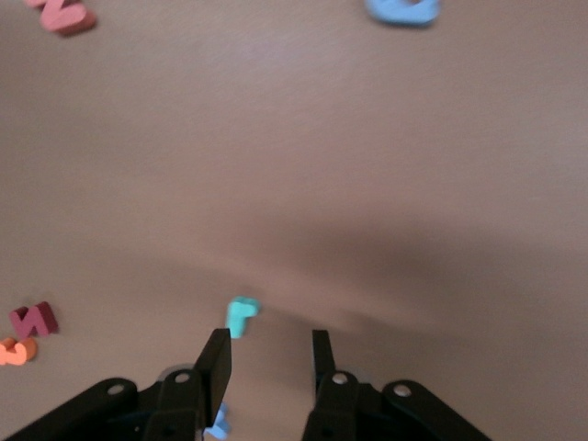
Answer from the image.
The distance from the camera to point (242, 192) comes out to 20.7 centimeters.
Point (435, 104) has a depth from the camera of 18.6 centimeters.
distance from point (488, 203) to point (435, 104) is roughly 6.2 centimeters
